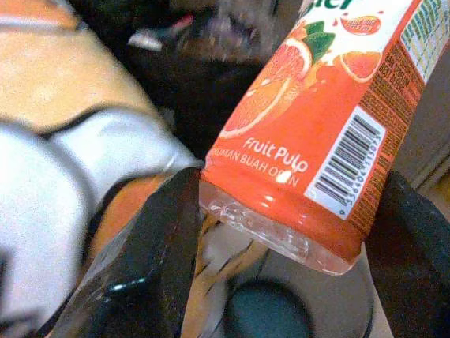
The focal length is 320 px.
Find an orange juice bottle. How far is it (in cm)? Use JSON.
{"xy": [301, 158], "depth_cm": 7.9}
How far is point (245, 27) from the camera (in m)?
0.825
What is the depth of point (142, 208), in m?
0.077
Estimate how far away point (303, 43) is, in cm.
9.5
